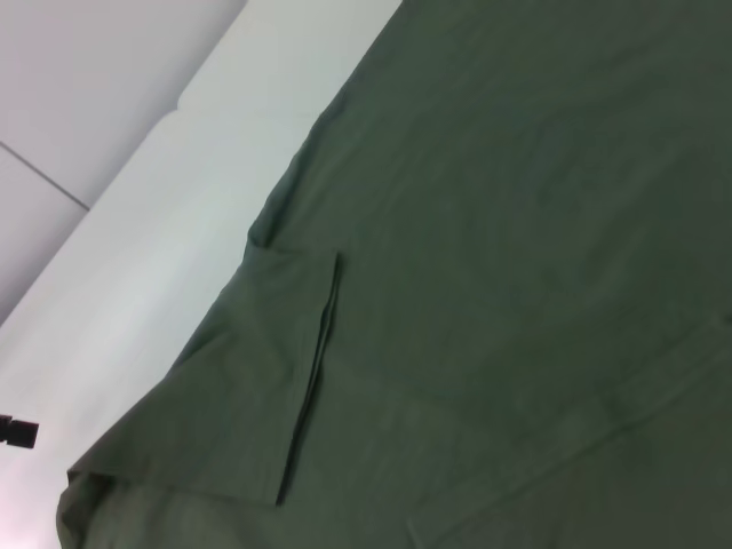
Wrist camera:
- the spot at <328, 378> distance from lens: 17.6 inches
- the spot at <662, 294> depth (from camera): 13.7 inches
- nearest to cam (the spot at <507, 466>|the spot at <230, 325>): The spot at <507, 466>
